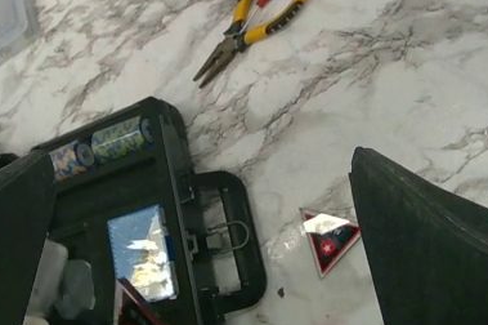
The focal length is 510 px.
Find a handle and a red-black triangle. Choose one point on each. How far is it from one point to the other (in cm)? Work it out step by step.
Handle: pixel (224, 182), depth ≈ 53.2 cm
Red-black triangle: pixel (330, 244), depth ≈ 48.6 cm
Difference across the image ≈ 11.4 cm
Depth difference = 53.2 − 48.6 = 4.6 cm
Straight-line distance = √(difference across the image² + depth difference²) = √(11.4² + 4.6²) = 12.3 cm
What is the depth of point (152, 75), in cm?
63.8
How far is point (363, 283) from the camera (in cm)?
46.7
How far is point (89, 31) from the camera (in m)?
0.709
